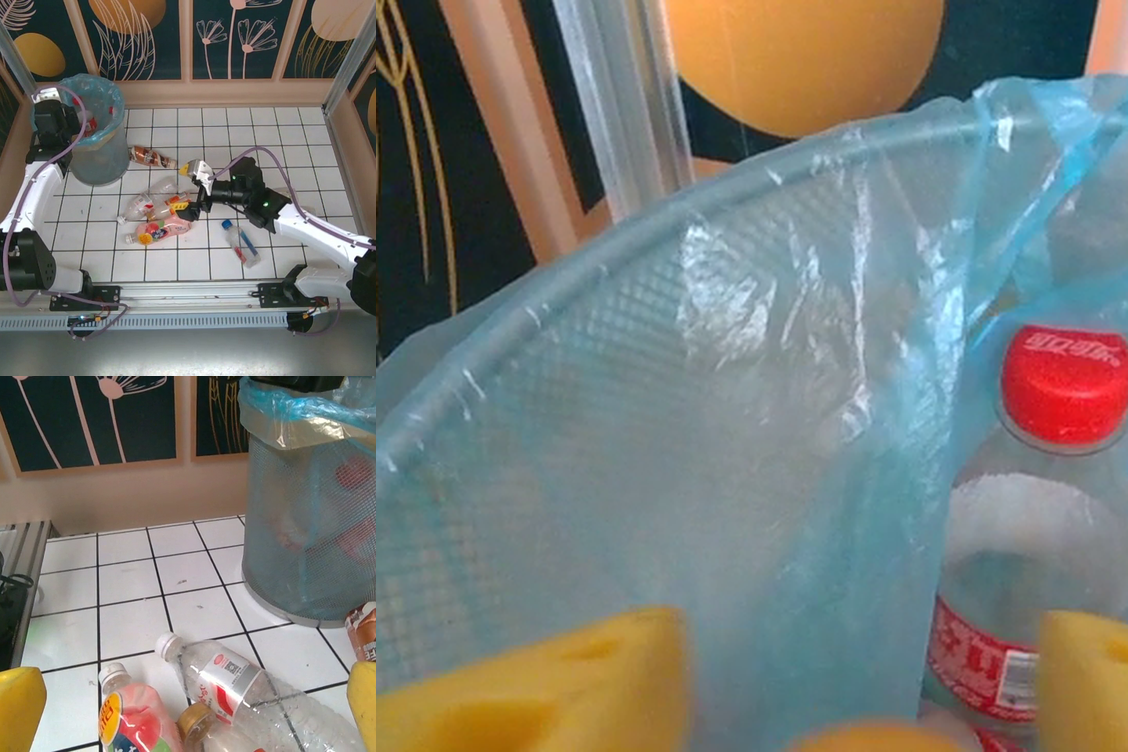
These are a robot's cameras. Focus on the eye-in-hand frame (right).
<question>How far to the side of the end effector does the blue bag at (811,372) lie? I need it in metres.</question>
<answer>0.010 metres left</answer>
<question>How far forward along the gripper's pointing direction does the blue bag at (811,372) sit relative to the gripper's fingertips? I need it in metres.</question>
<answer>About 0.100 metres</answer>
